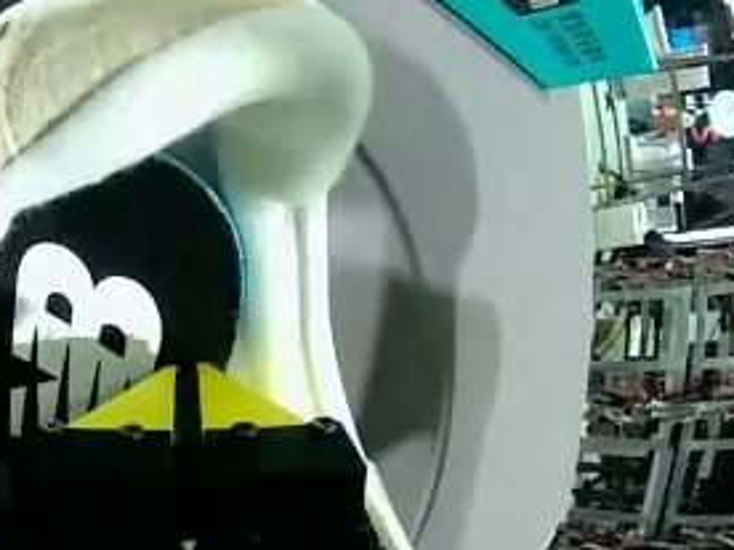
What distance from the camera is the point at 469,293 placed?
1.290ft

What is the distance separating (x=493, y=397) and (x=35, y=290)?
1.336ft

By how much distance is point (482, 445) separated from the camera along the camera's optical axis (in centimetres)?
44.1

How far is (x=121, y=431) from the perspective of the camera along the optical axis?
7.9 centimetres

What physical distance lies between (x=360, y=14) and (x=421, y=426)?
0.24 m

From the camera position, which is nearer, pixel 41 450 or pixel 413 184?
pixel 41 450

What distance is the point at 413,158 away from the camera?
0.33 meters

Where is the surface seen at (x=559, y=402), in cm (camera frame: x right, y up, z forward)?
(25.0, -16.4, 67.4)

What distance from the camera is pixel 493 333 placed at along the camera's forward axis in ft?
1.45

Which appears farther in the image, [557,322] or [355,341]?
[557,322]

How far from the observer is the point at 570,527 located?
231.4cm

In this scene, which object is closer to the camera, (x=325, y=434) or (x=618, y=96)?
(x=325, y=434)

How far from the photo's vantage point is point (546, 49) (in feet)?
1.56

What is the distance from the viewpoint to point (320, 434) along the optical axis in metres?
0.09

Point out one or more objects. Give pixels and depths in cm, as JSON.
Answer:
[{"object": "black insole", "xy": [99, 301], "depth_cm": 10.0}]

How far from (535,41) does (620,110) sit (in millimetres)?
5932

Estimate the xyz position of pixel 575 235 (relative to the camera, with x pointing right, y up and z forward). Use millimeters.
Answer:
(278, 39, 708)

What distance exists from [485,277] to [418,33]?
18.2cm
